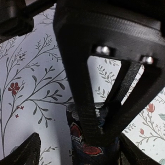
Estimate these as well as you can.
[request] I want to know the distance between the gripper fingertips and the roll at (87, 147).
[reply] ~0.014 meters
